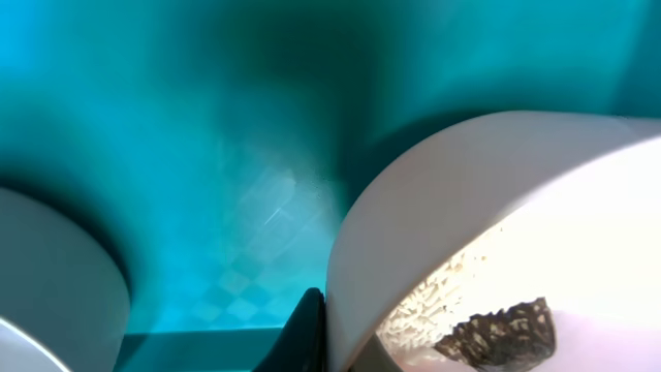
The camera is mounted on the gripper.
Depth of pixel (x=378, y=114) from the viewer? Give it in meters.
0.108 meters

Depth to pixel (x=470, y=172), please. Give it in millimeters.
69 millimeters

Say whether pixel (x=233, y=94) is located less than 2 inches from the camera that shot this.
No

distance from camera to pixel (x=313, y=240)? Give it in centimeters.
13.4 centimeters

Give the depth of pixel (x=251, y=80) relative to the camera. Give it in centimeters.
10.4 centimeters

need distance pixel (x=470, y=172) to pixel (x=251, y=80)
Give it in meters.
0.070 meters

